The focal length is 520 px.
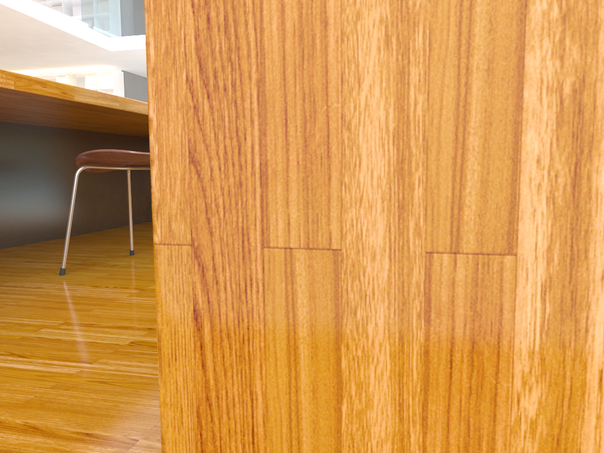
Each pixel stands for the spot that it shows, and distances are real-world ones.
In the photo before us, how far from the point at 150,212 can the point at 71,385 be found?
2.76 metres

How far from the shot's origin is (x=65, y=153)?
268 cm

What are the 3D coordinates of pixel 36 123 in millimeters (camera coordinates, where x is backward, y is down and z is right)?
(-2403, -473, -1221)

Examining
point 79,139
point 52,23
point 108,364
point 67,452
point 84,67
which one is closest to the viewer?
point 67,452

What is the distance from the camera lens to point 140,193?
337cm

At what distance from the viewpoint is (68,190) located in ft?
8.88

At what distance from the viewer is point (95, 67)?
398 inches

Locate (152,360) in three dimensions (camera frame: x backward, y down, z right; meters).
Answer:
(-0.93, 0.24, -0.27)

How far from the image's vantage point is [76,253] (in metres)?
2.16

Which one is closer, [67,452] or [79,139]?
[67,452]

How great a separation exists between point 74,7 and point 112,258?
42.9 feet

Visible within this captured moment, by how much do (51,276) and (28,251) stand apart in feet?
2.11

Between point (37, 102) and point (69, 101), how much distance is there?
126 mm

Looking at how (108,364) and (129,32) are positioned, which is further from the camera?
(129,32)

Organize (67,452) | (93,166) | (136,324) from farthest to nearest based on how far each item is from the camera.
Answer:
(93,166) > (136,324) > (67,452)

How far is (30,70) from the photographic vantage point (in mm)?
10340

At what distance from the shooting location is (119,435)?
667 mm

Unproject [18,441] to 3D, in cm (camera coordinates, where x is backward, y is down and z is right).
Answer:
(-65, 27, -35)

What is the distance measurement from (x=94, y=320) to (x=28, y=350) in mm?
202

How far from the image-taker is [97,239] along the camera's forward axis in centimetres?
261

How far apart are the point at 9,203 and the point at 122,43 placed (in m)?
7.17

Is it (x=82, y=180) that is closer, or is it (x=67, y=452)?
(x=67, y=452)

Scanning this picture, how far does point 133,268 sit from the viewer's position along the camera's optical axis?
1.81m
